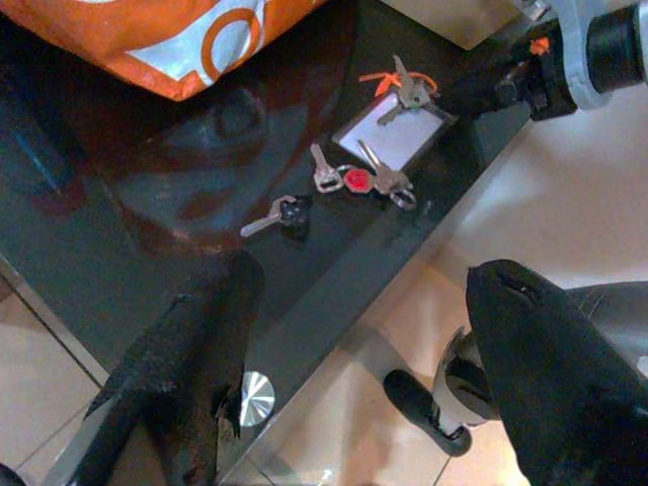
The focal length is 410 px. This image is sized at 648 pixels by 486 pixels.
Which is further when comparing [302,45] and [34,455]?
[34,455]

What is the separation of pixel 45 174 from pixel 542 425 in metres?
0.331

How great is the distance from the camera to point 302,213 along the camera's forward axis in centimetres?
28.3

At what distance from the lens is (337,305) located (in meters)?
0.268

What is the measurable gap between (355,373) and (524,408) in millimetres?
749

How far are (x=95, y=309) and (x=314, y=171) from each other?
17.3 centimetres

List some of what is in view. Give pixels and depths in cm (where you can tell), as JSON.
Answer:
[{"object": "black-headed key", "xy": [278, 215], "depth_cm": 27.9}, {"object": "dark glass table", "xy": [133, 254]}]

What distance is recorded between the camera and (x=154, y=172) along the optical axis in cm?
29.7

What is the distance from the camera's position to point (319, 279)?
0.274 meters

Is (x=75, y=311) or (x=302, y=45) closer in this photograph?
(x=75, y=311)

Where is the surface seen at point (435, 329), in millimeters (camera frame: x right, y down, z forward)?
(219, 176, 846)

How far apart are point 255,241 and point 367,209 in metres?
0.084

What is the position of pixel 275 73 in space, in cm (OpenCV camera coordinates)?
(-4.7, -14.9, 35.9)

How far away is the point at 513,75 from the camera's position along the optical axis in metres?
0.269

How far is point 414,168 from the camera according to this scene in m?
0.324

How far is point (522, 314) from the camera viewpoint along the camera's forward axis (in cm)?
7.7

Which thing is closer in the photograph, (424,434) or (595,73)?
(595,73)

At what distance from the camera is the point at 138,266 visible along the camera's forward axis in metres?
0.261
